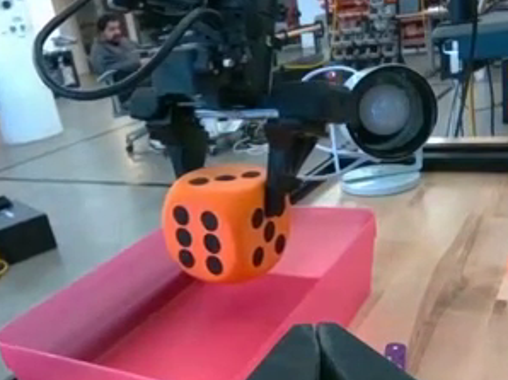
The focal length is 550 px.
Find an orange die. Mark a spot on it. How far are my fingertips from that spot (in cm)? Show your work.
Where the fingertips would meet: at (316, 343), depth: about 11.0 cm
Orange die: at (224, 224), depth: about 40.9 cm
Forward = object depth - fingertip depth = 40.9 - 11.0 = 29.9 cm
Right of the fingertips: about -4.1 cm
Down from the fingertips: about -3.6 cm
Total distance = sqrt(forward^2 + right^2 + down^2) = sqrt(29.9^2 + (-4.1)^2 + (-3.6)^2) = 30.4 cm
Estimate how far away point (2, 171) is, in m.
4.990
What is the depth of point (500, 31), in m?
1.056
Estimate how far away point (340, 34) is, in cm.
451.2
